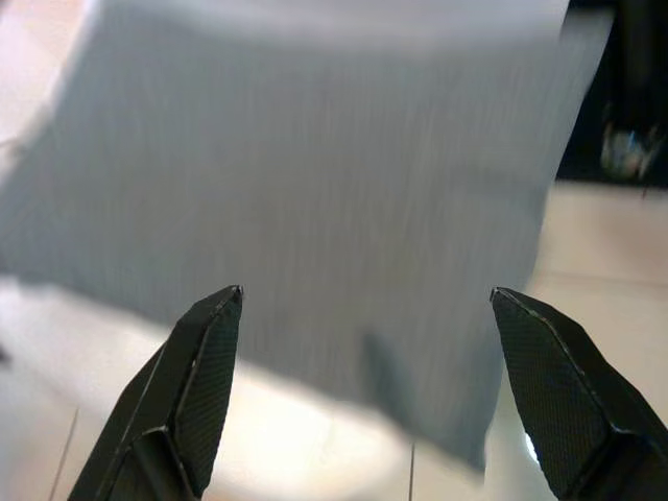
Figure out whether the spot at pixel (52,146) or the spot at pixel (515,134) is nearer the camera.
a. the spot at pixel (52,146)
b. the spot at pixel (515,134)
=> b. the spot at pixel (515,134)
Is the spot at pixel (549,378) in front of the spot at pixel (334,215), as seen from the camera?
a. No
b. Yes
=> b. Yes
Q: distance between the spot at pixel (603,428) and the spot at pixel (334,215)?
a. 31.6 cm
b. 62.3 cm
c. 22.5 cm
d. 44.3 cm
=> c. 22.5 cm
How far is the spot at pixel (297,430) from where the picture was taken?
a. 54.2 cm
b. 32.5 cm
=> b. 32.5 cm
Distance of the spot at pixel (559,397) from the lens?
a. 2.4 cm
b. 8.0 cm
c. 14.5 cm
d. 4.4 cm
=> b. 8.0 cm
